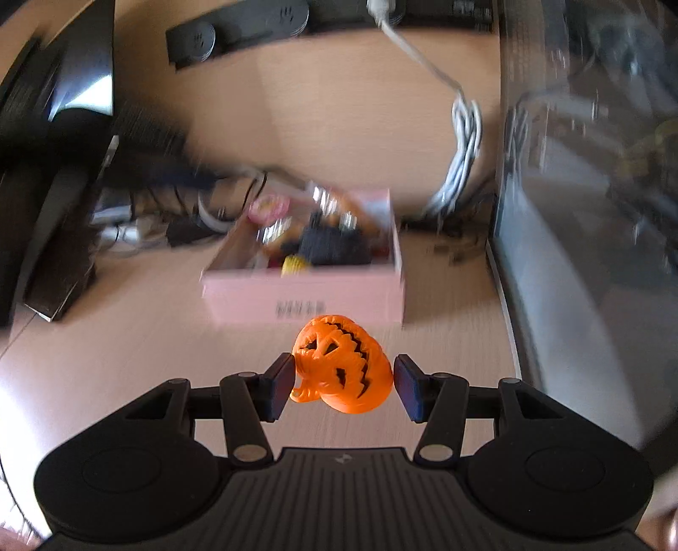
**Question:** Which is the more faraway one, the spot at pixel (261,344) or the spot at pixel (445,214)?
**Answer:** The spot at pixel (445,214).

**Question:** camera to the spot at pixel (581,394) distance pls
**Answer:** Approx. 14.1 centimeters.

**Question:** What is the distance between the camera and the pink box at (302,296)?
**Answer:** Approx. 30.3 centimeters.

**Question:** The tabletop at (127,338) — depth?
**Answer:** Approx. 33.3 centimeters.

